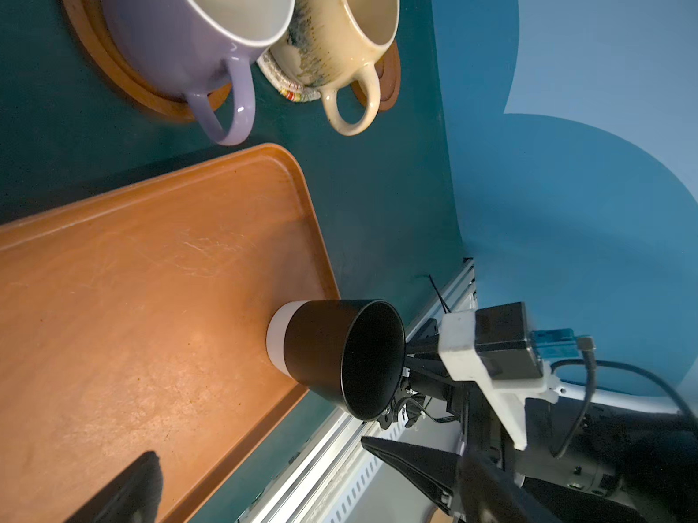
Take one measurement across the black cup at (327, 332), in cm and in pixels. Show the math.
Actual size ≈ 12.1 cm
Opposite edges: (283, 305), (400, 377)
Size in the image = √((400 − 283)² + (377 − 305)²) = 137 px
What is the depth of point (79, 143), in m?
0.180
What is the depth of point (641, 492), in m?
0.170
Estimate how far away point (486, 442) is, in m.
0.212
